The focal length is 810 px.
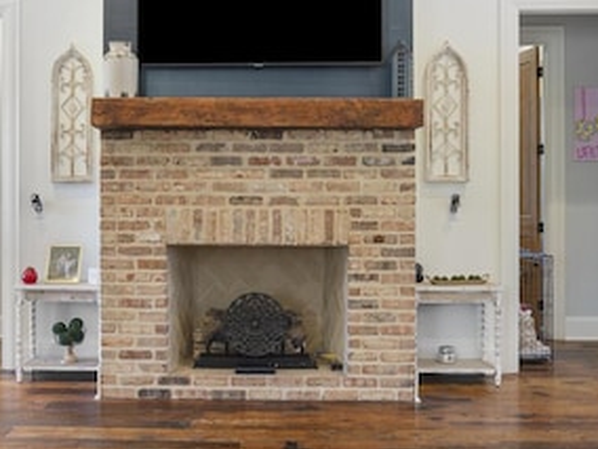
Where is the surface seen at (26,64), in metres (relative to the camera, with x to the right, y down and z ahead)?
(-1.66, -0.97, 4.82)

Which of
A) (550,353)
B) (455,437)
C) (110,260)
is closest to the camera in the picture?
(455,437)

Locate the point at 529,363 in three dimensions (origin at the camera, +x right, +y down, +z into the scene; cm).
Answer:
(148, 90, 529)

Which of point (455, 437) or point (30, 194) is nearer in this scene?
point (455, 437)

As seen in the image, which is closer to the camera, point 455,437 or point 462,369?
point 455,437

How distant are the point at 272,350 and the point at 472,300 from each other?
1190 mm

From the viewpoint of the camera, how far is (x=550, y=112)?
634 centimetres

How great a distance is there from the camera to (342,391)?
14.0ft

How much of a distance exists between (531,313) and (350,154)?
220cm

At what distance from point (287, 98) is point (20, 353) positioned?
2.12 m

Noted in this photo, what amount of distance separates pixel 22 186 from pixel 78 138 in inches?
18.3

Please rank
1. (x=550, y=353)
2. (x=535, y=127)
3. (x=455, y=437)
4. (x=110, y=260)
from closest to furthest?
(x=455, y=437) → (x=110, y=260) → (x=550, y=353) → (x=535, y=127)

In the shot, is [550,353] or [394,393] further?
[550,353]

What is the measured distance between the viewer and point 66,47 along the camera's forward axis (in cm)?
483

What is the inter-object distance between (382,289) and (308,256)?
0.62 m

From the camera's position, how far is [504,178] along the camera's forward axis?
4.95 meters

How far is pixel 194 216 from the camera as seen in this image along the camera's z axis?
4.27 m

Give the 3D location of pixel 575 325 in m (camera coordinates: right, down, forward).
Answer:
(2.10, 0.77, 6.28)

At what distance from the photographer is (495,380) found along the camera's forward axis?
4.68m

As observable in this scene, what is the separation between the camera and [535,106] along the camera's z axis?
20.7 ft

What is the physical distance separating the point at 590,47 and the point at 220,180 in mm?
3518

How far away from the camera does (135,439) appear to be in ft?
11.3

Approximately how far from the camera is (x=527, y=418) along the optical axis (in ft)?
12.9
